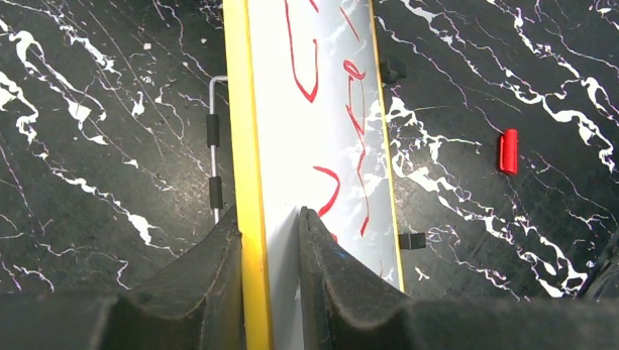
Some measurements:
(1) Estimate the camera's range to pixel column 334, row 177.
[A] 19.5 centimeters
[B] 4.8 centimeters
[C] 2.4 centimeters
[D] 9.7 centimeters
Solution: A
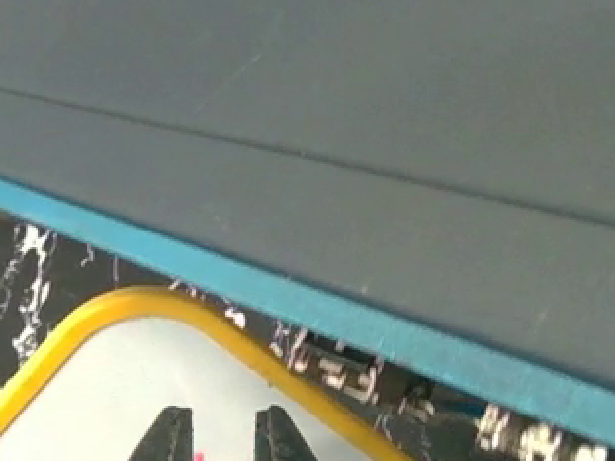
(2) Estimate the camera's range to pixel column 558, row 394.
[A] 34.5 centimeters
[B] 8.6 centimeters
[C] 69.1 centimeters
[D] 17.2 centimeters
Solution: B
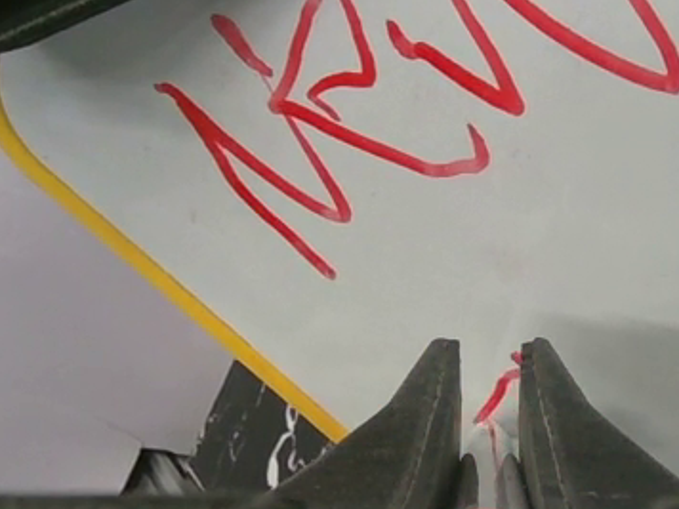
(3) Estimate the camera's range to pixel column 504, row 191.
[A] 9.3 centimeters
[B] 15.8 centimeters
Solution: B
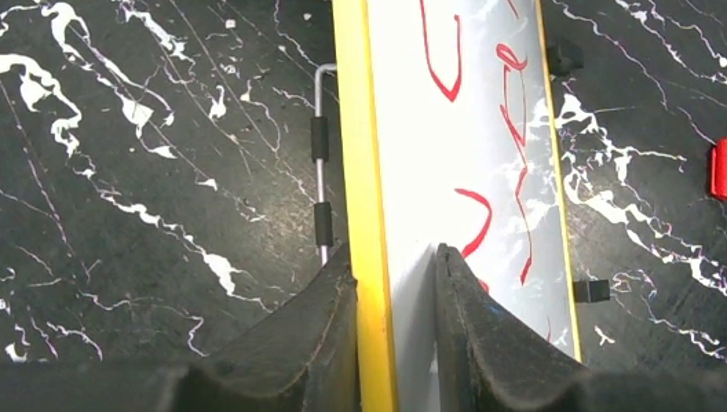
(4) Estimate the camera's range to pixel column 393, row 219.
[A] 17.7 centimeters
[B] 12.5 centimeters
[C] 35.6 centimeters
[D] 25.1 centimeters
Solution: B
